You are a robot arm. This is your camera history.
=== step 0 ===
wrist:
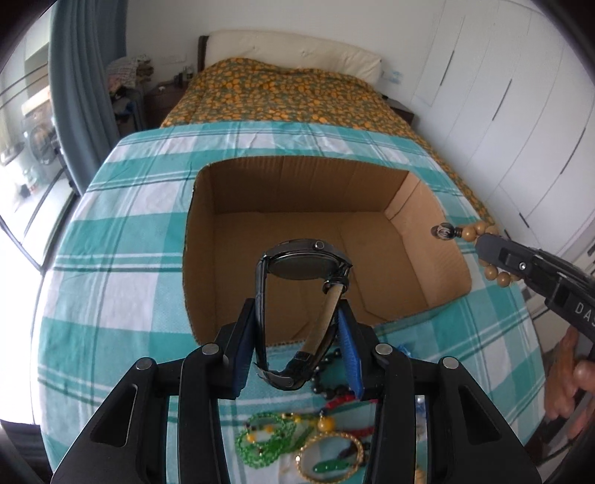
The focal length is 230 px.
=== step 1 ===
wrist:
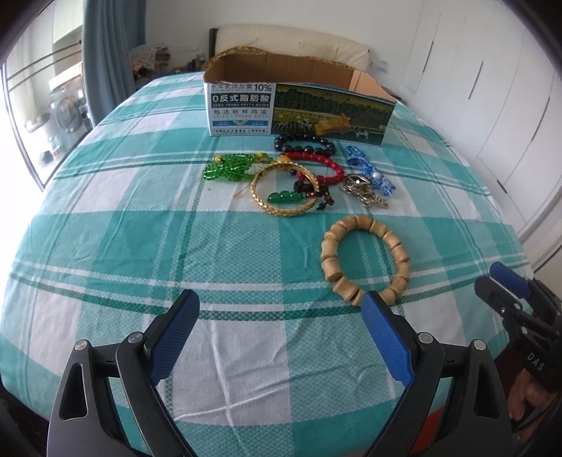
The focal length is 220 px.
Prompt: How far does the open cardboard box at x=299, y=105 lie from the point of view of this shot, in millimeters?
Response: I'd say 252 millimeters.

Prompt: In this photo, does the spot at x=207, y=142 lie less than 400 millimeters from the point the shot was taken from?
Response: yes

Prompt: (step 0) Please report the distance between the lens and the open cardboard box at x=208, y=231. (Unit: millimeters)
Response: The camera is 257 millimeters from the open cardboard box at x=208, y=231.

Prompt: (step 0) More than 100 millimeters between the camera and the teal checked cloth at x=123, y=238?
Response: yes

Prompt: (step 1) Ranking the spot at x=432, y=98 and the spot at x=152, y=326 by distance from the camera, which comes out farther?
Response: The spot at x=432, y=98 sits farther back.

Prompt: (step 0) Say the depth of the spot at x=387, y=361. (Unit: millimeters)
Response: About 64 millimeters from the camera.

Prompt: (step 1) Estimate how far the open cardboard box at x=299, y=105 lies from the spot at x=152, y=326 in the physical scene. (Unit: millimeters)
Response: 285 millimeters

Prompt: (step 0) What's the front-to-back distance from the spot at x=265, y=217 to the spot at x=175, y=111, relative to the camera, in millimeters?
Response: Estimated 805 millimeters.

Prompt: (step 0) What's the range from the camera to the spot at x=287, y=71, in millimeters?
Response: Estimated at 1523 millimeters.

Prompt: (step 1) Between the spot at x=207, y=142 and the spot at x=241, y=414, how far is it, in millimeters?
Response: Roughly 296 millimeters.

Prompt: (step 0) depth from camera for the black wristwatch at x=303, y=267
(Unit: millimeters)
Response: It's roughly 120 millimeters from the lens.

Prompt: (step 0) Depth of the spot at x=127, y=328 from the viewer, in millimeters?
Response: I'd say 197 millimeters.

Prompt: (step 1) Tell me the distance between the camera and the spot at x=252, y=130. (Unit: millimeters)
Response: It's about 277 millimeters away.

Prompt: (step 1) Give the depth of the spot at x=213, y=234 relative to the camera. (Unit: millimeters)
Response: 177 millimeters or so.

